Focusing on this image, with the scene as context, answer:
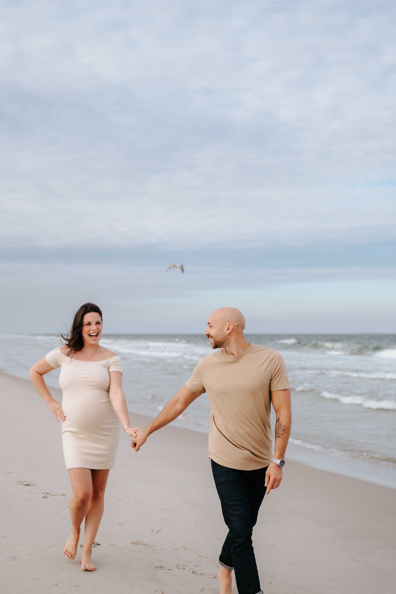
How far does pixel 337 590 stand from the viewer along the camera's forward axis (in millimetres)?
3964

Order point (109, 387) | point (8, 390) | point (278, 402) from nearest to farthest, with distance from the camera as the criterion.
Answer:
point (278, 402), point (109, 387), point (8, 390)

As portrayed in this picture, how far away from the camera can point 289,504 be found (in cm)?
630

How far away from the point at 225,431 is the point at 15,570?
1.85 meters

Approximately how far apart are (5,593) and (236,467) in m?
1.71

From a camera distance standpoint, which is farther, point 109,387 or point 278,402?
point 109,387

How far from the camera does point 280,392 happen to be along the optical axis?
10.7 feet

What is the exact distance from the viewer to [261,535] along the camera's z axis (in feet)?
16.7

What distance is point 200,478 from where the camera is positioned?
7150 mm

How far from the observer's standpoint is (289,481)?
7332mm

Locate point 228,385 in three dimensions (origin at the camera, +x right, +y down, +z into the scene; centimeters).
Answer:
(19, 57, 332)

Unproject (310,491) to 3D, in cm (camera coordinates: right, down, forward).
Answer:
(147, 257, 691)

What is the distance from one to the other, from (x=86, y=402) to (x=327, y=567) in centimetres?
251

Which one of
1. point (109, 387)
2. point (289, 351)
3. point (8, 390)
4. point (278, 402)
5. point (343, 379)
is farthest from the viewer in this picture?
point (289, 351)

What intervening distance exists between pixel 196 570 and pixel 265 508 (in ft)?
7.04

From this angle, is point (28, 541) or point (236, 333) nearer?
point (236, 333)

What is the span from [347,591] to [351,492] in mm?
3197

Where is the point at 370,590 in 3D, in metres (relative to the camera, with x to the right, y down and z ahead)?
(1.32, 2.25, 4.03)

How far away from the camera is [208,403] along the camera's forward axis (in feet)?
51.4

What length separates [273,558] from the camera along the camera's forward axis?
452 cm

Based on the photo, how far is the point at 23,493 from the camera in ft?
17.8

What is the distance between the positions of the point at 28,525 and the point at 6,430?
4.43m

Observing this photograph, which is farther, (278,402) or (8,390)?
(8,390)
